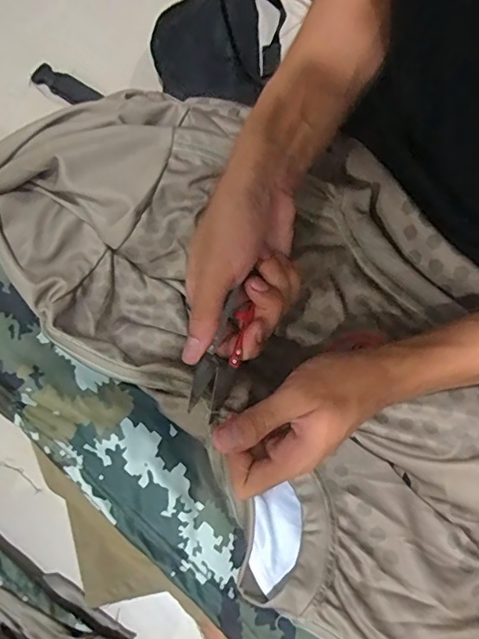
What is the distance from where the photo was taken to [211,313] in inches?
12.91

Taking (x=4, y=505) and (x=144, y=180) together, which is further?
(x=4, y=505)

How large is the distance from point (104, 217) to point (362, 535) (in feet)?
0.99

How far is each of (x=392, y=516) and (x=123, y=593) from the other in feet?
0.90

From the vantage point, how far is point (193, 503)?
1.372ft

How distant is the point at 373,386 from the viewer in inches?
13.02

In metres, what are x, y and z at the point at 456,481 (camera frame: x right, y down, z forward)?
(0.156, 0.117, 0.366)

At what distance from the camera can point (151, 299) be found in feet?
1.35

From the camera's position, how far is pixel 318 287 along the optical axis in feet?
1.34

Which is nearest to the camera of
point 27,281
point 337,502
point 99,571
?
point 27,281

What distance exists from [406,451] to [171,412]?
0.18 metres

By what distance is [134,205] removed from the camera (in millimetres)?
364

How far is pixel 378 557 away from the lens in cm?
37.2

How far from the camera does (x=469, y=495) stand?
362 millimetres

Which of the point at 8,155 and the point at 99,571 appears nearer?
the point at 8,155

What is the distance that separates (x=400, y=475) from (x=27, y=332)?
0.31 meters

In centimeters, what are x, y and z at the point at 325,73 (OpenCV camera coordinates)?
(5.8, -16.7, 37.0)

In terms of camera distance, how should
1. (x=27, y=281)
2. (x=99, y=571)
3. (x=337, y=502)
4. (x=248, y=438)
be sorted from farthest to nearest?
(x=99, y=571) > (x=337, y=502) > (x=27, y=281) > (x=248, y=438)

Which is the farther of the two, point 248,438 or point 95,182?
point 95,182

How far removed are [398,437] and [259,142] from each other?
0.23m

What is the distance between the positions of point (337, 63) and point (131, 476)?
0.34 metres

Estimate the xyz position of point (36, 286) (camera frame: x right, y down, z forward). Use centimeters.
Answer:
(-14.3, -2.3, 36.1)

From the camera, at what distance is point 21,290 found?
1.183 ft
